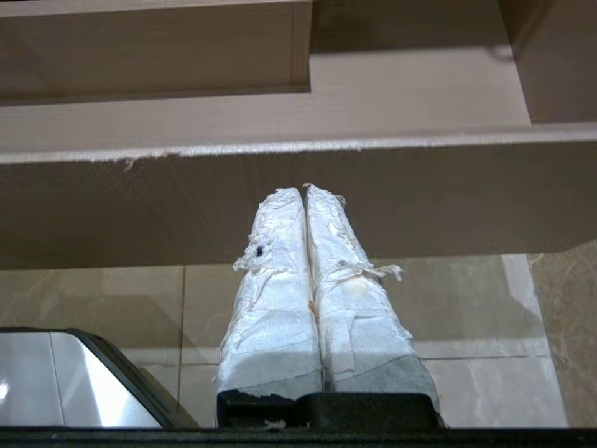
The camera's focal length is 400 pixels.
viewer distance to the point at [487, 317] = 64.7 cm
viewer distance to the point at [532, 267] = 67.0 cm
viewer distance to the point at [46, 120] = 46.0 cm
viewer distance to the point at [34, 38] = 38.7 cm
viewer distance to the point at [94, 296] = 63.8 cm
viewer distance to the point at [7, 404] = 36.1 cm
